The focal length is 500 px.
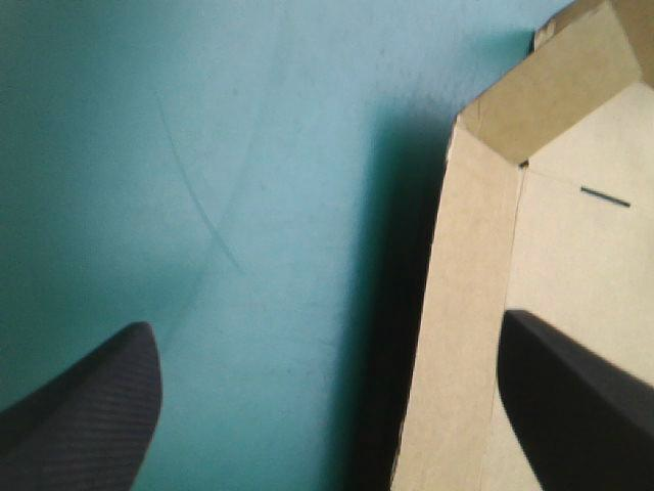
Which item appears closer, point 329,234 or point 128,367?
point 128,367

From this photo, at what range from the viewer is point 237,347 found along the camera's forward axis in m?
0.248

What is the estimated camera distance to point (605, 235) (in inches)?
14.94

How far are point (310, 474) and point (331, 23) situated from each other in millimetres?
242

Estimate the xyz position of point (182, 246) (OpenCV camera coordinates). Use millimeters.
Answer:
(-66, 12, 238)

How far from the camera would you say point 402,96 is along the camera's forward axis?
11.92 inches

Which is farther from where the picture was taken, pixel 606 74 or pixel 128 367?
pixel 606 74

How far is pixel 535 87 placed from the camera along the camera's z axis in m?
0.270

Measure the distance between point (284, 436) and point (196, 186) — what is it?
0.438 feet

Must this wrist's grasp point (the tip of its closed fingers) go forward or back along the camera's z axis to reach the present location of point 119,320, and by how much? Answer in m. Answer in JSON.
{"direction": "forward", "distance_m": 0.104}

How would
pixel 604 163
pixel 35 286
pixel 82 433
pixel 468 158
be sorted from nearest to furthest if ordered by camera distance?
pixel 82 433, pixel 35 286, pixel 468 158, pixel 604 163

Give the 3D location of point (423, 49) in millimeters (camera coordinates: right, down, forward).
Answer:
(62, -105, 312)

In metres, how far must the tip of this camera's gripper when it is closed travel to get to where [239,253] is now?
0.138

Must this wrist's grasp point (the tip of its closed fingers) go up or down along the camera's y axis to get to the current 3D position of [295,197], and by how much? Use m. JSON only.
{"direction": "up", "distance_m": 0.043}

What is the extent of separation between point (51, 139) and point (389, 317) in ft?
0.633

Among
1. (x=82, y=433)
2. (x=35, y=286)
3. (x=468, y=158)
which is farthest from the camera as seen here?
(x=468, y=158)

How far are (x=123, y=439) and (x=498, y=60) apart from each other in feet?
1.060

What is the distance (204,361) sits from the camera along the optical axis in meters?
0.241

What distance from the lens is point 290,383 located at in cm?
26.1

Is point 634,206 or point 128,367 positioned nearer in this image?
point 128,367

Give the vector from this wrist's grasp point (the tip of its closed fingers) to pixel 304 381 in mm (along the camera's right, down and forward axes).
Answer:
(-11, 53, 145)

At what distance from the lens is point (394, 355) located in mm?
292

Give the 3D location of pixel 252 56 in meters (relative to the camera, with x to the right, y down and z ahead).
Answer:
(-0.036, -0.083, 0.259)

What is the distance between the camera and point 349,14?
0.941 ft

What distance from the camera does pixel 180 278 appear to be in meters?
0.237

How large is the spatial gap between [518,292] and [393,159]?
126mm

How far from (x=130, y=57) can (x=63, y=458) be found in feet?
0.639
